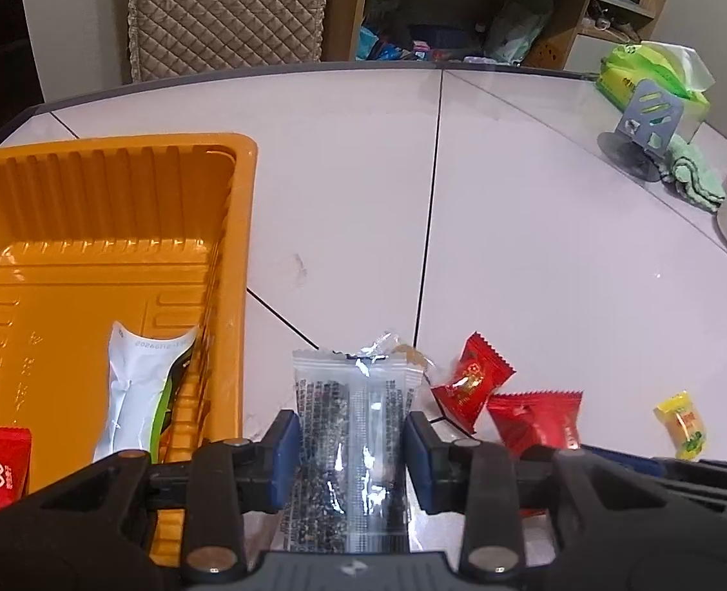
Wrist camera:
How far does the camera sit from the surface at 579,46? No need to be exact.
Approx. 106 cm.

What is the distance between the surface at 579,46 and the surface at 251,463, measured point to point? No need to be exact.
Approx. 133 cm.

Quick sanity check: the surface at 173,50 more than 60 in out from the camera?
No.

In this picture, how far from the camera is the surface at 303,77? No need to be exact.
Approx. 46 cm.

